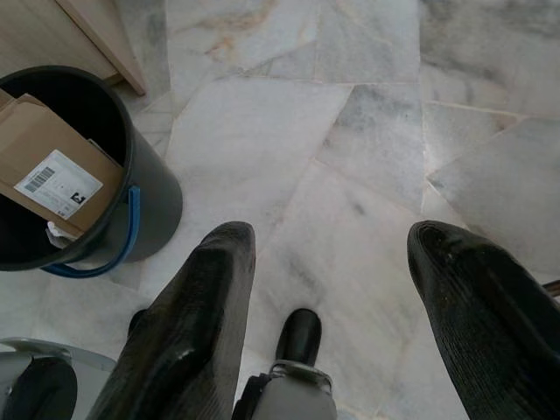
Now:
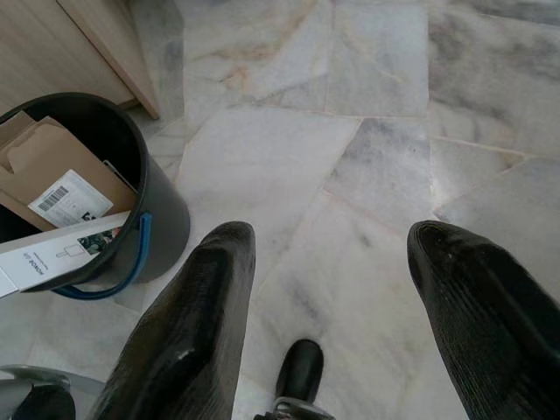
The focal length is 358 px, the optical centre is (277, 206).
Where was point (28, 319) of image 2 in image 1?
[26, 302]
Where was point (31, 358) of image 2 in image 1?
[32, 339]
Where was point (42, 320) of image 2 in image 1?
[40, 302]
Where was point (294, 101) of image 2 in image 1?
[282, 71]
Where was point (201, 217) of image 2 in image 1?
[193, 193]
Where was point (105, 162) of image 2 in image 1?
[90, 140]
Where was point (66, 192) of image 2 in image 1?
[53, 172]
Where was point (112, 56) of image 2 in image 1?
[91, 29]
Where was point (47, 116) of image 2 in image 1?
[26, 94]
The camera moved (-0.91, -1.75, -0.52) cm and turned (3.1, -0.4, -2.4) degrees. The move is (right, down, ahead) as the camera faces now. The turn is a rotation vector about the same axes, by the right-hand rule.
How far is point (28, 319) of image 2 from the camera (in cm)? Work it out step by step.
In image 1: (26, 302)
Lens distortion: small
Without the rotation = (26, 302) rotated by (-3.1, 0.4, 2.4) degrees = (22, 312)
Parallax in y = 312 - 319 = -7 px, too small to triangulate
Estimated depth ~ 69.9 cm
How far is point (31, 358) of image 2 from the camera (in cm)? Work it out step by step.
In image 1: (32, 339)
Lens distortion: small
Without the rotation = (32, 339) rotated by (-3.1, 0.4, 2.4) degrees = (25, 350)
Parallax in y = 350 - 358 = -8 px, too small to triangulate
Estimated depth ~ 68.6 cm
